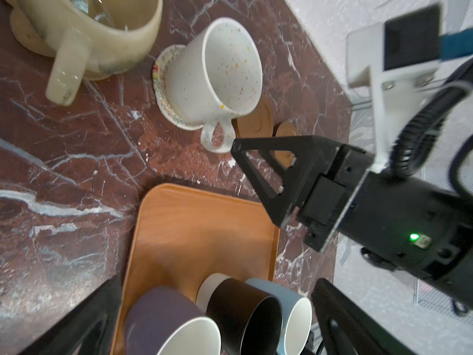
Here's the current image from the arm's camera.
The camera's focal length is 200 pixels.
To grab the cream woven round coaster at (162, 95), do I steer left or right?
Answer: Left.
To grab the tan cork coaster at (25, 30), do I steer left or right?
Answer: Left.
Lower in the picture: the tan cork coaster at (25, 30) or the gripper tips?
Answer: The gripper tips.
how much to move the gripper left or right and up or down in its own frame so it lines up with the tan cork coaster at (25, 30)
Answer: Left 16.4 cm / up 11.6 cm.
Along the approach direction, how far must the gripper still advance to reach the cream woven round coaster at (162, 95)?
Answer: Approximately 21.5 cm.
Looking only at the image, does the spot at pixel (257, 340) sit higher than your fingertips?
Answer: No.
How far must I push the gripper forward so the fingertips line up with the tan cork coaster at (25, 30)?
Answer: Approximately 15.0 cm.
